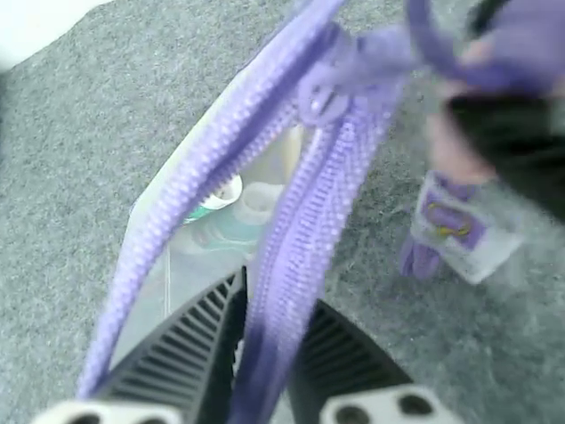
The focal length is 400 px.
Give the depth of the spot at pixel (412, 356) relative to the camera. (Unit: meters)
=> 0.199
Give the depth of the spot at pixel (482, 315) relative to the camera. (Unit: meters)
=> 0.196
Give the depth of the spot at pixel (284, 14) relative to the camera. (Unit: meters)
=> 0.306
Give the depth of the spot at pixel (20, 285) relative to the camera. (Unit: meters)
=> 0.299
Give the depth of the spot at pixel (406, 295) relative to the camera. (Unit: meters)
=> 0.209
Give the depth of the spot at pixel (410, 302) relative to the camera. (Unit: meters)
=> 0.208
